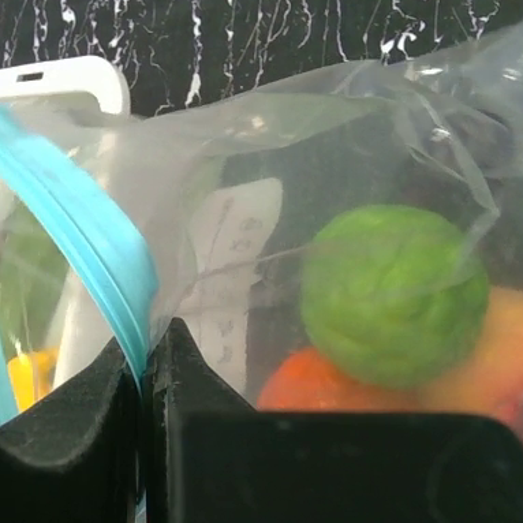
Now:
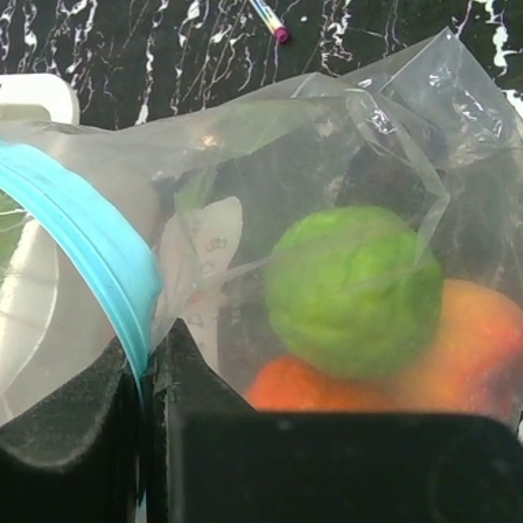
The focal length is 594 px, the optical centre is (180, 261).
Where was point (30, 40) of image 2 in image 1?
[68, 16]
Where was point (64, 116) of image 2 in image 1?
[113, 98]
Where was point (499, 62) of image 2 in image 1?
out of view
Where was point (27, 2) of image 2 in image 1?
out of view
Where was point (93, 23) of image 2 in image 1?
out of view
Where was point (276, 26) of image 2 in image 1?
out of view
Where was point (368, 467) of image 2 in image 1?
on the gripper
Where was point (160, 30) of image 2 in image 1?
out of view
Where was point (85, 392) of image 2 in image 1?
on the gripper
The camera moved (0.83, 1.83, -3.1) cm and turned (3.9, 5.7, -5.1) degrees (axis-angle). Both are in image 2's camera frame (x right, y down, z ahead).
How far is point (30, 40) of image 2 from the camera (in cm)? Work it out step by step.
In image 1: (68, 16)
Lens distortion: small
Corrected for the turn = (68, 16) rotated by (-3.9, -5.7, 5.1) degrees = (30, 46)
Parallax in y = 46 - 40 = 6 px, too small to triangulate
Estimated depth ~ 69.8 cm
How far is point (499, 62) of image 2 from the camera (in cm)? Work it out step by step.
In image 1: out of view, so can't triangulate
Estimated depth ~ 37.3 cm
